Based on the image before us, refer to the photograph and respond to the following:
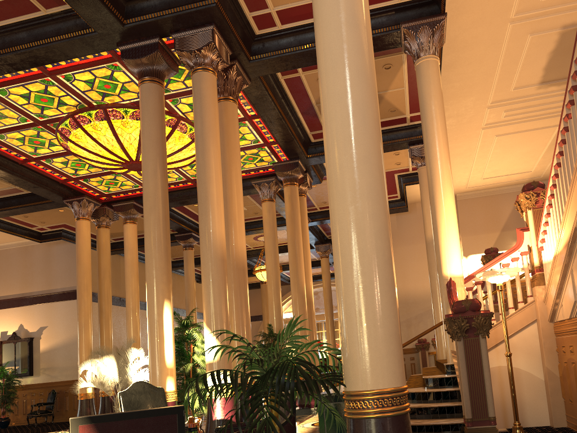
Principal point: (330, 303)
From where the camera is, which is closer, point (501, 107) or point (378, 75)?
point (378, 75)

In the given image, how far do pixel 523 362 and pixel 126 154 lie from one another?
27.5 feet

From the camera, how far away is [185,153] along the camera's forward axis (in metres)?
10.5

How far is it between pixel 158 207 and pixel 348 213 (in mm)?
4884

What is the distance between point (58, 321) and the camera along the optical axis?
16.5 metres

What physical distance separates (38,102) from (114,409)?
722 cm

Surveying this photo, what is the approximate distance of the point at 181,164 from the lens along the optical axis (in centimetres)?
1097

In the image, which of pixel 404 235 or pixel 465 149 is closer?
pixel 465 149

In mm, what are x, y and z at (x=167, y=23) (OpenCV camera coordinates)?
(-2241, -3836, 6719)

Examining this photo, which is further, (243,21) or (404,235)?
(404,235)

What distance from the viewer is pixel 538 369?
656cm

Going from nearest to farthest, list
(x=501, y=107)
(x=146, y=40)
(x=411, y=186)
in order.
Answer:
(x=146, y=40)
(x=501, y=107)
(x=411, y=186)

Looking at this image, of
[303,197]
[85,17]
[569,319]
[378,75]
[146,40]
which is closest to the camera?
[569,319]

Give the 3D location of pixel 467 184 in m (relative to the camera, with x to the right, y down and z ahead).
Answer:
(4.42, -3.78, 15.56)

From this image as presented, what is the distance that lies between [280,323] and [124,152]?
518 centimetres

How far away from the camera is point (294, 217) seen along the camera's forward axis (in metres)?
11.5

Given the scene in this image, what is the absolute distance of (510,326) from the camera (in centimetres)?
666

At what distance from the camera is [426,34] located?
280 inches

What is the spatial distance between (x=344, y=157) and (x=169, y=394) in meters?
4.83

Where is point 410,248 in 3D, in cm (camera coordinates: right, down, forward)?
(284, -189, 1686)

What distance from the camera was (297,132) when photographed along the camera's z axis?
1057cm

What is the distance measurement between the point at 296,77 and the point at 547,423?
7038 millimetres

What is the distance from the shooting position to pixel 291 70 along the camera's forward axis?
28.1ft
